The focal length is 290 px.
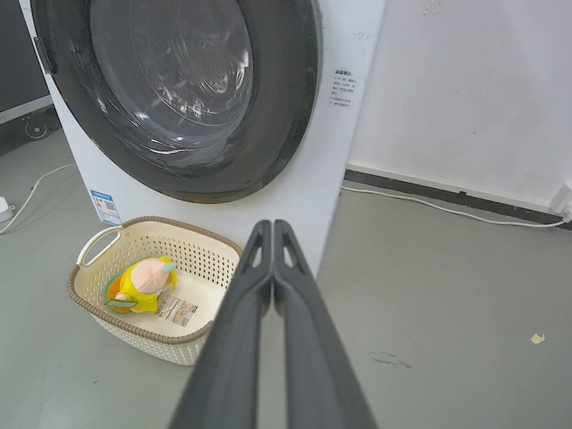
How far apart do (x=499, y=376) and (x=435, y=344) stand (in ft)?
0.41

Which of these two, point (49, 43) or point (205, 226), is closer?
point (49, 43)

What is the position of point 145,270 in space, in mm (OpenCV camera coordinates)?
(-267, 105, 536)

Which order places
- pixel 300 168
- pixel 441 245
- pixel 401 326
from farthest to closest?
pixel 441 245 > pixel 401 326 > pixel 300 168

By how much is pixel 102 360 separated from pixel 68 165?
83.7 cm

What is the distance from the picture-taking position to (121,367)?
0.53 meters

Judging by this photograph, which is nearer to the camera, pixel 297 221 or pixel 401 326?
pixel 297 221

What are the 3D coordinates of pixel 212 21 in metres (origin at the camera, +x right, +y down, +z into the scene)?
(-0.108, -0.285, 0.415)

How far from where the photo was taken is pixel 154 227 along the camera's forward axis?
63.5cm

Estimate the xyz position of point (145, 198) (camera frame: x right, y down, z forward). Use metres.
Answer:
(-0.325, -0.038, 0.651)

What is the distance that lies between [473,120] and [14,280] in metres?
1.28

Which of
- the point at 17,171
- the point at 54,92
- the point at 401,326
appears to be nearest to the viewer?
the point at 54,92

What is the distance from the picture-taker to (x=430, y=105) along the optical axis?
2.846 feet

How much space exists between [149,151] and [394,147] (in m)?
0.76

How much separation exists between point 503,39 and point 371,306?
73.1 centimetres

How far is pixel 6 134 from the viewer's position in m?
1.19

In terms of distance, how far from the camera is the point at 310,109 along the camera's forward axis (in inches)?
14.87

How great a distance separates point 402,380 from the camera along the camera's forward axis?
1.878ft

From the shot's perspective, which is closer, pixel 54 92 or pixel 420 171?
pixel 54 92

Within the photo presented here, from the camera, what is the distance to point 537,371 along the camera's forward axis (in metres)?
0.60

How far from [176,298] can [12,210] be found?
657 mm

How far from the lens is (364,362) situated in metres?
0.59

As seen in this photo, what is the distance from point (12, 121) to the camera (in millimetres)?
1139
